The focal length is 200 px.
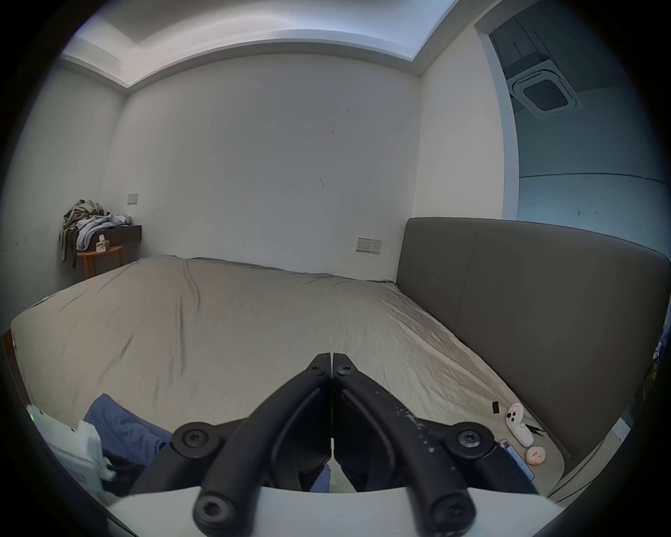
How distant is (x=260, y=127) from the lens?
1140 mm

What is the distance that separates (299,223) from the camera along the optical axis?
133.2 centimetres

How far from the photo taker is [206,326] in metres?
0.56

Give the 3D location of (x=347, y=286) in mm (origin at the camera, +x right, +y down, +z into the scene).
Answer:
(73, 110, 1225)

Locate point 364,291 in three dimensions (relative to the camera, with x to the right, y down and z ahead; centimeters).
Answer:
(17.6, 13.4, 119.3)

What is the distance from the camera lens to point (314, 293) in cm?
103.3

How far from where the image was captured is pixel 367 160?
1.26m

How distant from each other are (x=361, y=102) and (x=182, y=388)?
5.974 feet

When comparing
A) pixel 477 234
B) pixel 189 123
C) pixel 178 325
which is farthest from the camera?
pixel 189 123

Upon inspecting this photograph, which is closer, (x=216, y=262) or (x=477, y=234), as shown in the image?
(x=477, y=234)

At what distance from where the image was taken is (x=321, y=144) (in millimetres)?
1213

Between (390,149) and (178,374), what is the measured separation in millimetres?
1651

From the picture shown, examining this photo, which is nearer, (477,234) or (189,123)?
(477,234)

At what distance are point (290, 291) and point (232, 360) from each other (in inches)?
22.64

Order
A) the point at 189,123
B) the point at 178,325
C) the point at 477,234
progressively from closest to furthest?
the point at 178,325, the point at 477,234, the point at 189,123

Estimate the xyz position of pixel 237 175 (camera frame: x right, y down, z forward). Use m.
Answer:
(-0.704, -0.674, 1.212)

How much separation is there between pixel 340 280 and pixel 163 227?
1.54 meters

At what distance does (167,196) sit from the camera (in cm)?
117.2

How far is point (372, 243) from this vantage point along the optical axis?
4.594 feet

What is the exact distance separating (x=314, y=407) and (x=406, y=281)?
1267 mm

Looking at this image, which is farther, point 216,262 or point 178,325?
point 216,262

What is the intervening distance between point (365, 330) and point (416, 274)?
1.882 ft

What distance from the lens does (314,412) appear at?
0.07m
